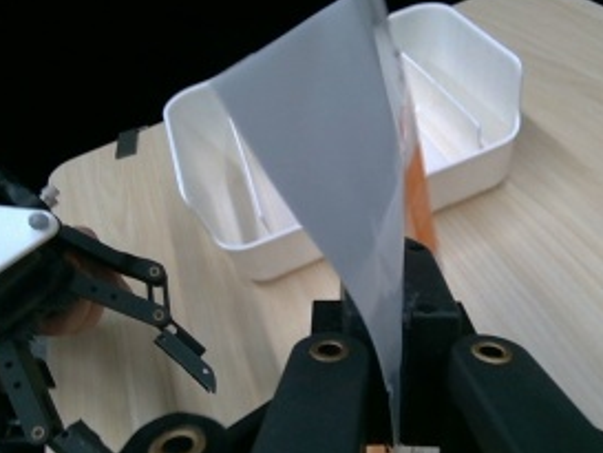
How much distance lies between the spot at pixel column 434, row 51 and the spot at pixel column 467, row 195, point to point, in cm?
13.8
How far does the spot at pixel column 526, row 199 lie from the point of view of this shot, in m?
0.343
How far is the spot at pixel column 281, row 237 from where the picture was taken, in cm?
31.1
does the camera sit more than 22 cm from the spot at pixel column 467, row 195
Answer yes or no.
Yes
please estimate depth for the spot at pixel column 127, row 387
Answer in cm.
32.3
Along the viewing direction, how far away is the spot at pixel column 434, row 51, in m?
0.403
